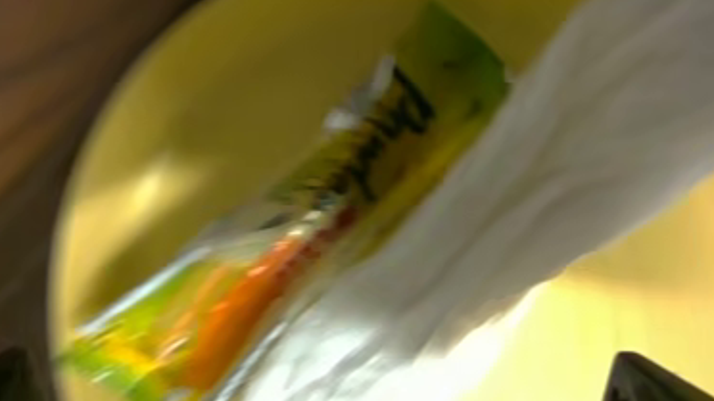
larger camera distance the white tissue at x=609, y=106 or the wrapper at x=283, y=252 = wrapper
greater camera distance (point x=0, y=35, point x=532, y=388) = point x=0, y=35
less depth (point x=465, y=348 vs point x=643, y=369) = point x=643, y=369
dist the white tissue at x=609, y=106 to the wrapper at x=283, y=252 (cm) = 8
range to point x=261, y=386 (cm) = 15
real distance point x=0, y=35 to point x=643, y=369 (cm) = 21
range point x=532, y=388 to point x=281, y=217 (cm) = 7
